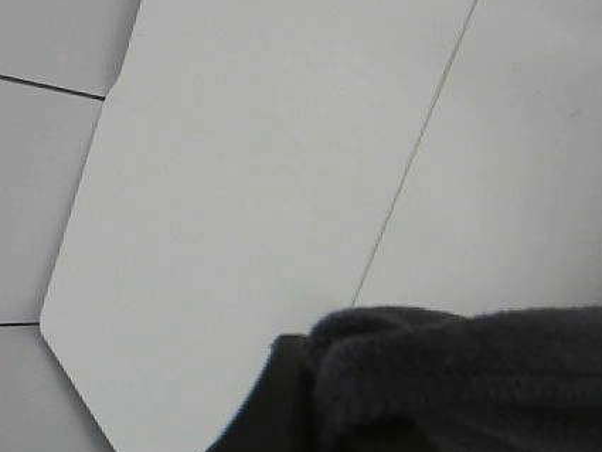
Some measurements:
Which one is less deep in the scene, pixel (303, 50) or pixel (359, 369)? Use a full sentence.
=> Between pixel (303, 50) and pixel (359, 369), the one closer to the camera is pixel (359, 369).
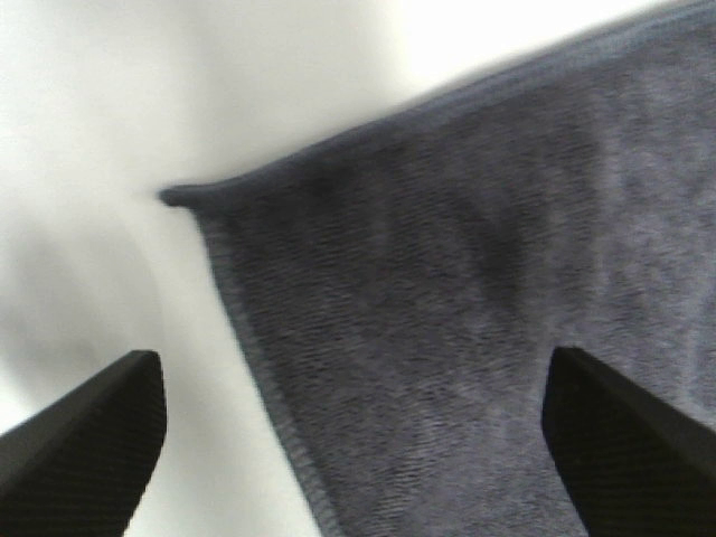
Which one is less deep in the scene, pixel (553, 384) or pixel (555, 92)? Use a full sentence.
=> Between pixel (553, 384) and pixel (555, 92), the one closer to the camera is pixel (553, 384).
